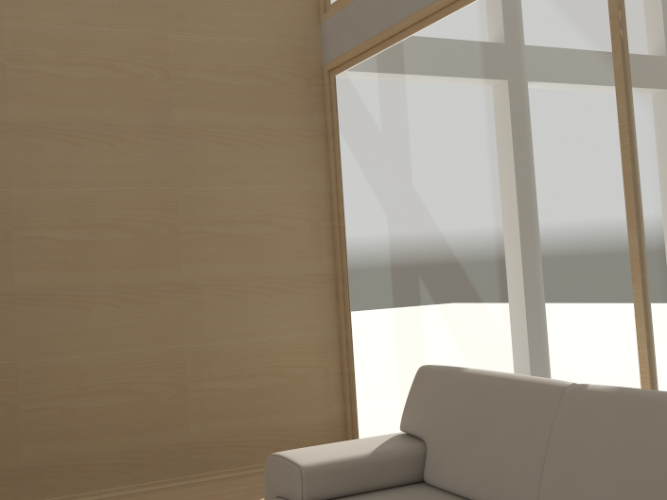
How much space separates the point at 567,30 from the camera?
12.3ft

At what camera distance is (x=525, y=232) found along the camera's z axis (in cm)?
406

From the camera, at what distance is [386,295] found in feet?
17.2

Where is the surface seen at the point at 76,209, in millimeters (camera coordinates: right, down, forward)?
(-1551, -245, 5018)

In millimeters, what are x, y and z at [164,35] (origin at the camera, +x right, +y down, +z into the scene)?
(-1087, -1378, 5323)

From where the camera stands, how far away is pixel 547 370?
3966 mm

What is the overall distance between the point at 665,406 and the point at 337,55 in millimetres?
3859

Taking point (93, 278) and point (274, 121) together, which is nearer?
point (93, 278)

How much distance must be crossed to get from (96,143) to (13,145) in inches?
19.1

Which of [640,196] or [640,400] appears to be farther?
[640,196]

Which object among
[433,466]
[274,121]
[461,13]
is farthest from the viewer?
[274,121]

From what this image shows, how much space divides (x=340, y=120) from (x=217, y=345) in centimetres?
172

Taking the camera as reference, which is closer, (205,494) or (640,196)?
(640,196)

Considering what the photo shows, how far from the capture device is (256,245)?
5.54 metres

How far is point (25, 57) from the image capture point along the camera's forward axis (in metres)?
4.93

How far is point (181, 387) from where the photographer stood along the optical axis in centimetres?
525

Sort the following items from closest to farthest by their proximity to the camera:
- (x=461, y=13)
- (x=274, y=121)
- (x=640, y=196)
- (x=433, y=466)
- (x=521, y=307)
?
1. (x=433, y=466)
2. (x=640, y=196)
3. (x=521, y=307)
4. (x=461, y=13)
5. (x=274, y=121)

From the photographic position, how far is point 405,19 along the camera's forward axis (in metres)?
4.87

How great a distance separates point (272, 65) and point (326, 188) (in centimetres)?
91

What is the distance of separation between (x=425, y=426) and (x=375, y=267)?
2.22 metres

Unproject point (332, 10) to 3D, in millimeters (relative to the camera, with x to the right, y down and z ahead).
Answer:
(-7, -1631, 5672)

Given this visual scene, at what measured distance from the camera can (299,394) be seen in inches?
221

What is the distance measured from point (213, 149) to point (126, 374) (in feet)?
5.01
